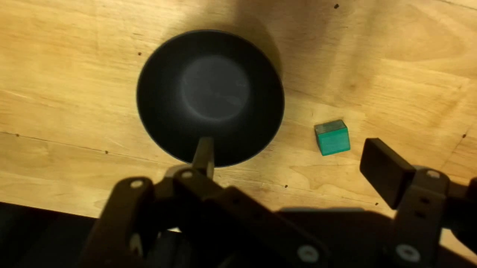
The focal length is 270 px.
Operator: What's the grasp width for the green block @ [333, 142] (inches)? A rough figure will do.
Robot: 2 in.
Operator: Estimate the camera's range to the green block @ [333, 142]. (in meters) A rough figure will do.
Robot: 0.40 m.
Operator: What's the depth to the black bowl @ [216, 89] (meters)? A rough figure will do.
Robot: 0.38 m.
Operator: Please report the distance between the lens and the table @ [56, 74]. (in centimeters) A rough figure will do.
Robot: 38 cm.
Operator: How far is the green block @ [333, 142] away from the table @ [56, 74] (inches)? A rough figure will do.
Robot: 16 in.
